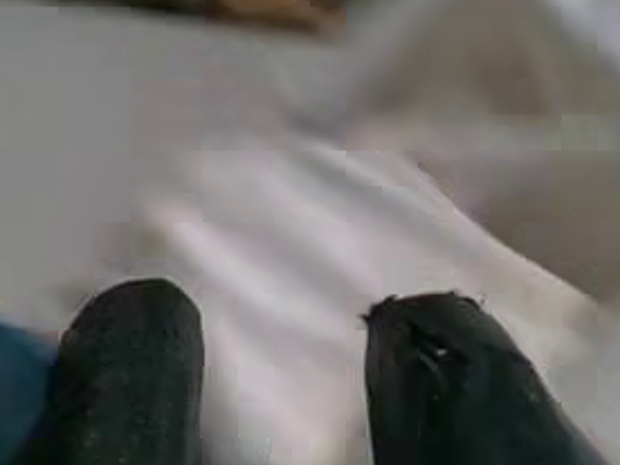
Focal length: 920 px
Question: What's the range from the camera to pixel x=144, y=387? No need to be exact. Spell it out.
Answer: seven centimetres

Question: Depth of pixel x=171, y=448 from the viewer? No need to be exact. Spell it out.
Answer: seven centimetres

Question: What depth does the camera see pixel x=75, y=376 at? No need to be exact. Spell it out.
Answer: seven centimetres

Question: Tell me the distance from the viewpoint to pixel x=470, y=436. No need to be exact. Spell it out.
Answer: seven centimetres

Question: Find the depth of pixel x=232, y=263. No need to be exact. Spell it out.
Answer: twenty-three centimetres

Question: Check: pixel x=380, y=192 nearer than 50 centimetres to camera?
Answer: yes

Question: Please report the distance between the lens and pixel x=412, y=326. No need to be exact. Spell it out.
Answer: nine centimetres

